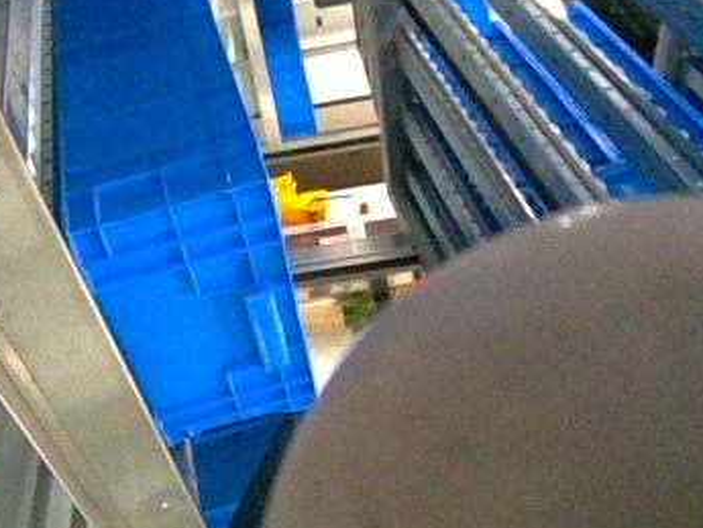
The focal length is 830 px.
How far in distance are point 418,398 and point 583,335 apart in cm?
1.7

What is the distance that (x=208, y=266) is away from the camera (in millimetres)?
672

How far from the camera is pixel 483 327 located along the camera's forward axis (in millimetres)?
88

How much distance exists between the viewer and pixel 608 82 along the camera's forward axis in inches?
30.92

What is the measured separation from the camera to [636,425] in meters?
0.076

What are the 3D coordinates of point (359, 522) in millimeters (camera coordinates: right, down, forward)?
(1, 26, 83)

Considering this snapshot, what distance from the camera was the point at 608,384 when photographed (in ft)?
0.257

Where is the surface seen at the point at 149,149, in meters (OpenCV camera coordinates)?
(-0.161, -0.091, 0.644)

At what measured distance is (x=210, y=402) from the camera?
0.787 m

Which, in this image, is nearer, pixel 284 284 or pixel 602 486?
pixel 602 486

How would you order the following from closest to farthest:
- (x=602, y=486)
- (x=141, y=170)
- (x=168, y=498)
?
(x=602, y=486) → (x=141, y=170) → (x=168, y=498)

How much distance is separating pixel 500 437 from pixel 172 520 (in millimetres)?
817

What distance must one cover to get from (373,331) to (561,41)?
0.811 metres

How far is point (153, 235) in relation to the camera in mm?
638

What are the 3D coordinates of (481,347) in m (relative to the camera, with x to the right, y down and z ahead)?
(0.013, 0.009, 0.085)

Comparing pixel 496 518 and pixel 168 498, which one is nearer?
pixel 496 518

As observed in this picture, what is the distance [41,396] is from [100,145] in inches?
8.22

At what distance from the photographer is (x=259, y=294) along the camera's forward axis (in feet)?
2.314

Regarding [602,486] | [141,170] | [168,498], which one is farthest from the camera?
[168,498]

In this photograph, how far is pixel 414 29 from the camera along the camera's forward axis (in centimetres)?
146.8

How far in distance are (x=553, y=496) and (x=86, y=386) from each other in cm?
63.5

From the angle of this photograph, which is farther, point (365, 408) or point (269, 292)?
point (269, 292)

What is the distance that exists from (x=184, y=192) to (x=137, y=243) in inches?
2.17
